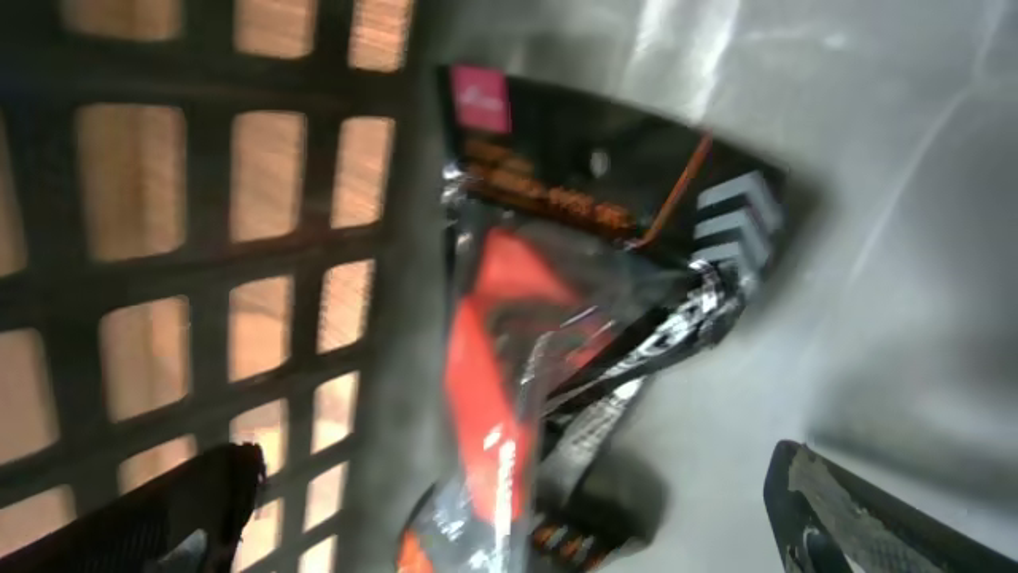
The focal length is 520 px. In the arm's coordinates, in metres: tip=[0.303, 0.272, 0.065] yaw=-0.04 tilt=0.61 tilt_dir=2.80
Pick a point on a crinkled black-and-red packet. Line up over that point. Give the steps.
Crinkled black-and-red packet: pixel (541, 319)
Going straight down, the gripper lands at: (569, 411)
Gap right in the picture ≈ -0.008 m
Gap up in the picture ≈ 0.021 m
Picture right, in the arm's axes = (cos(yaw), sin(yaw)) = (cos(-0.04), sin(-0.04)) = (0.999, -0.040)
Picture up, in the arm's axes = (-sin(yaw), cos(yaw)) = (0.040, 0.999)
Move = gap right × picture right + gap up × picture up = -0.008 × (0.999, -0.040) + 0.021 × (0.040, 0.999) = (-0.007, 0.021) m
Target = tip + move = (0.303, 0.272) + (-0.007, 0.021) = (0.296, 0.293) m
Length of the move = √((-0.007)² + 0.021²) = 0.022 m
Lined up before moving (within 0.02 m)? 0.022 ≥ 0.02, so no
